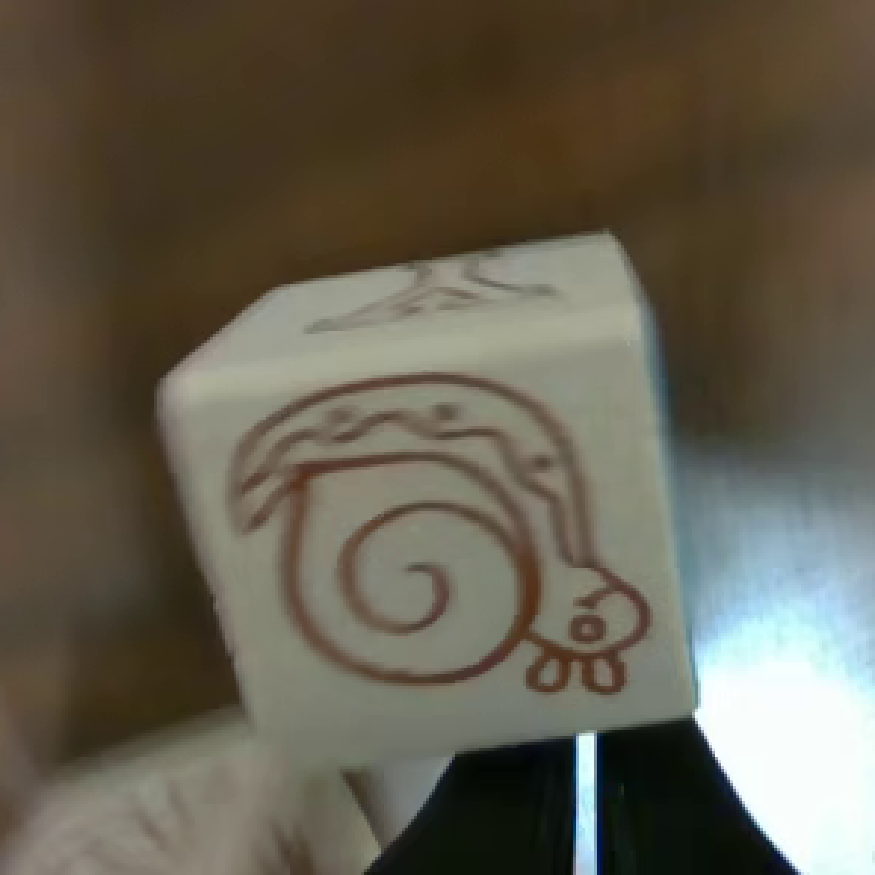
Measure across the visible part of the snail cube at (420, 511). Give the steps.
True span ≈ 3.0 cm
Edge pixels: (200, 547), (670, 472)
Span in pixels = √((670 - 200)² + (547 - 472)²) = 476 px
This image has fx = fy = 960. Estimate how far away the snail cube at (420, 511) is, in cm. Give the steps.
Depth = focal length × true span / span in pixels = 960 × 3.0 / 476 = 6.1 cm
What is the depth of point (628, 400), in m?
0.059
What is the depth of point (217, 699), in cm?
9.8
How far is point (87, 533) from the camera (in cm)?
9.3
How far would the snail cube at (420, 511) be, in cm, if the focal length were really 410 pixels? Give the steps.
Depth = focal length × true span / span in pixels = 410 × 3.0 / 476 = 2.6 cm
